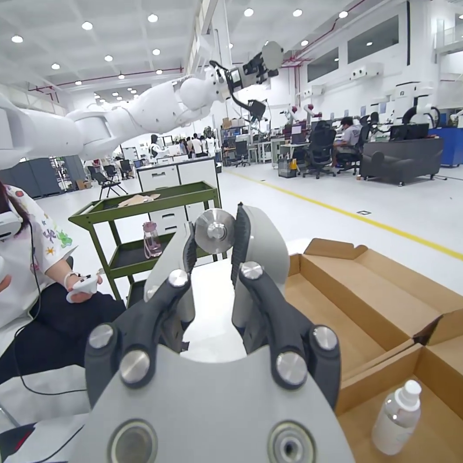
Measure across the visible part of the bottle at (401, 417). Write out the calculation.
Actual size: about 3.7 cm
Edges: (381, 409), (416, 424)
Size in the image = sqrt((416 - 381)^2 + (424 - 409)^2) = 38 px
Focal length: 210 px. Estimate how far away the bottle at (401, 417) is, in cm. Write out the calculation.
Distance = focal length * actual size / size in the image = 210 * 3.7 / 38 = 20.4 cm
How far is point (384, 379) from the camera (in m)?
0.290
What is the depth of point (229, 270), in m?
0.699
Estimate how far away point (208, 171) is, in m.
2.098
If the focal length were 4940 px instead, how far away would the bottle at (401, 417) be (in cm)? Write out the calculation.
Distance = focal length * actual size / size in the image = 4940 * 3.7 / 38 = 481.0 cm
